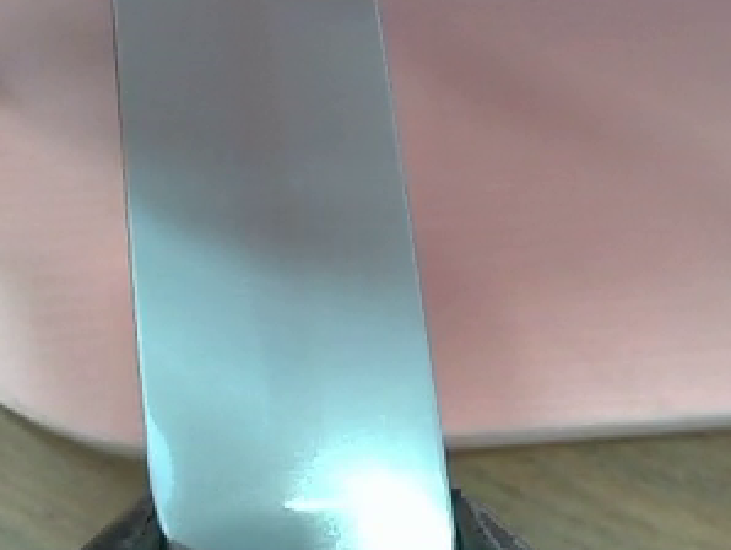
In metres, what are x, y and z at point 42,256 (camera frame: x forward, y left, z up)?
(0.197, 0.066, 0.004)

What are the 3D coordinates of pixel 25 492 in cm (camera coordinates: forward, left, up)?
(20.7, 7.5, -4.8)

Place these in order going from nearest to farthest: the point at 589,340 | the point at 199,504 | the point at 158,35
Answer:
the point at 199,504, the point at 158,35, the point at 589,340

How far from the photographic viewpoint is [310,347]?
0.13 metres

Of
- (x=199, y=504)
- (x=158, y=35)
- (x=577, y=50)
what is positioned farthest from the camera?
(x=577, y=50)

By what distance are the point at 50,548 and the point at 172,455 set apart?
0.316ft

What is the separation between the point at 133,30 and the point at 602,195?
0.10 meters

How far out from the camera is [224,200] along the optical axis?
137 millimetres

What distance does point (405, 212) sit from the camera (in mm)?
138

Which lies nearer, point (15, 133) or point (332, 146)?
point (332, 146)

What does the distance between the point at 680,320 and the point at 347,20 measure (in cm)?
9.2

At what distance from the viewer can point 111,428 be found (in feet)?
0.61

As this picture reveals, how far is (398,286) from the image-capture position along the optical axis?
134 millimetres

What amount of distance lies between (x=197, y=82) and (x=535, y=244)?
0.277 ft

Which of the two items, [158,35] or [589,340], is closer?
[158,35]

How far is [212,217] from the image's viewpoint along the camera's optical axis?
0.446 ft

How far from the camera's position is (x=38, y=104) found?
0.681 ft

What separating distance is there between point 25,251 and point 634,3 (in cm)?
13.9

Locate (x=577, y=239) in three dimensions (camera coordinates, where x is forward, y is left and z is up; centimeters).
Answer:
(20.0, -4.3, 0.7)

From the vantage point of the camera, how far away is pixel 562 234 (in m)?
0.20

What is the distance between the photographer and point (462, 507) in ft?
0.44

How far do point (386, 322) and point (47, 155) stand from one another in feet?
0.34
